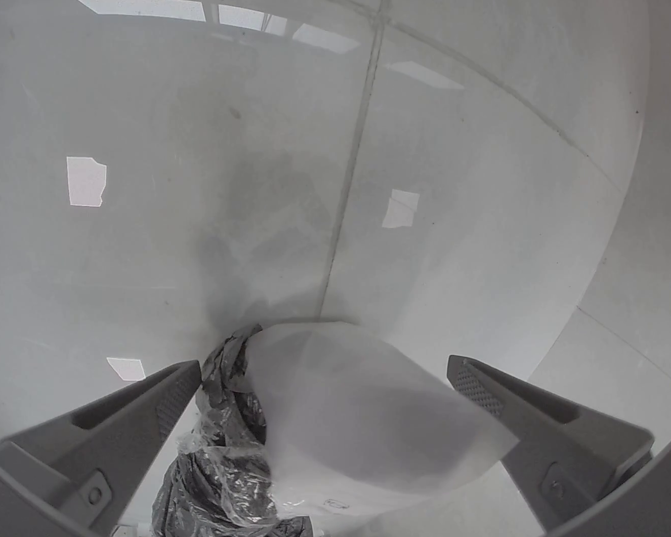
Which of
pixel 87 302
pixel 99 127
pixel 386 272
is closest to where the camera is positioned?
pixel 99 127

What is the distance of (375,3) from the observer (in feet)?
0.239

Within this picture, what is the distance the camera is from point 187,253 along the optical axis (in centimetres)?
9.7

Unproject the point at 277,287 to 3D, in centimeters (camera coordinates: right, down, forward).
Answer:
(-2.7, 0.9, 12.0)

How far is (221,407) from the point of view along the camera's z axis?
0.289ft

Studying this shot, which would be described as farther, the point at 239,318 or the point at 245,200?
the point at 239,318

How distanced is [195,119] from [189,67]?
18 millimetres

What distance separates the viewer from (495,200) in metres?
0.151

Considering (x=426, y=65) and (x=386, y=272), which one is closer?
(x=426, y=65)

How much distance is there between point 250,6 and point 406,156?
89mm

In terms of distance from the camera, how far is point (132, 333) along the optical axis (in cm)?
10.2

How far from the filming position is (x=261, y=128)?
8.5 centimetres

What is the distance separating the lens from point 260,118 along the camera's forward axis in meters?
0.083

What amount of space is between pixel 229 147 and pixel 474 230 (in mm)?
148

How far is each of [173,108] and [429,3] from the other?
0.388 ft

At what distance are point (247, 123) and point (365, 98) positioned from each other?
4.9 cm

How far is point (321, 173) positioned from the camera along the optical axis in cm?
10.2

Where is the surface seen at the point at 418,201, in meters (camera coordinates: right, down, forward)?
(0.043, -0.033, 0.127)

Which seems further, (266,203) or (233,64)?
(266,203)

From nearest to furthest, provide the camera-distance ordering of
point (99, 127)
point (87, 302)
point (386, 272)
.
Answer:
point (99, 127) → point (87, 302) → point (386, 272)

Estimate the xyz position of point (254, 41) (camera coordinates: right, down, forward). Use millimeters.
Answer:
(-27, -77, 68)

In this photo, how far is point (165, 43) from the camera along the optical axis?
2.23 inches

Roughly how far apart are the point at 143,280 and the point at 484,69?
193mm
